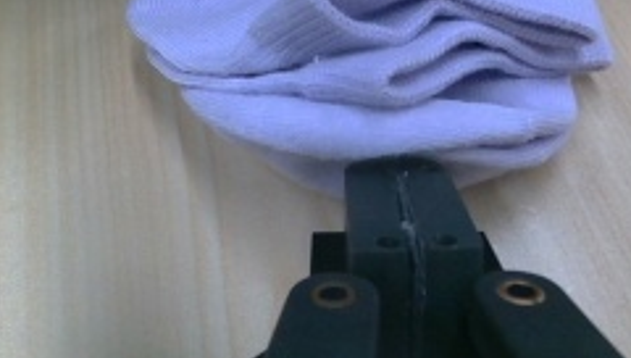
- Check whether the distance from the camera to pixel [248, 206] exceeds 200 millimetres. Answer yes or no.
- no
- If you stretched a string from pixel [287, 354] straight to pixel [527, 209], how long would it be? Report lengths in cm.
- The real-world distance between pixel [287, 354] and pixel [527, 209] is approximately 7.3 centimetres.
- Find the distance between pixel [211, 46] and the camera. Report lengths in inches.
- The distance between the lens and pixel [211, 46] is 4.1 inches.
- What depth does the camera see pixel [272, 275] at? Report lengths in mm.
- The depth of pixel [272, 275] is 112 millimetres.
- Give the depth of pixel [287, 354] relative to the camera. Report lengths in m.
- The camera is separated from pixel [287, 354] by 0.057 metres.
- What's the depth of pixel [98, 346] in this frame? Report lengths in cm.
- The distance from the camera to pixel [98, 346] is 10.9 centimetres.
